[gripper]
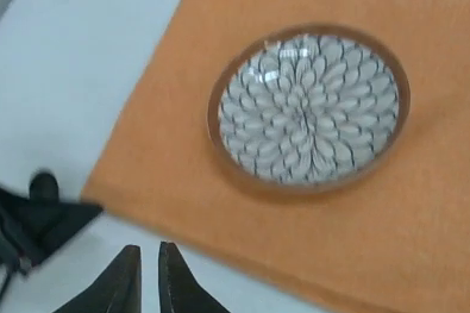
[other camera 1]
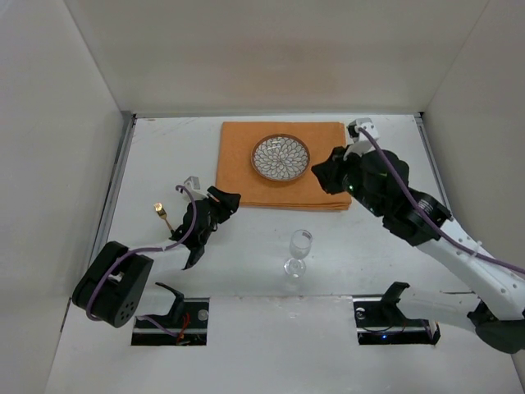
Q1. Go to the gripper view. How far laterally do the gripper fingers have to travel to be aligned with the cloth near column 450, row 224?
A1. Best guess: 26.1 cm to the right.

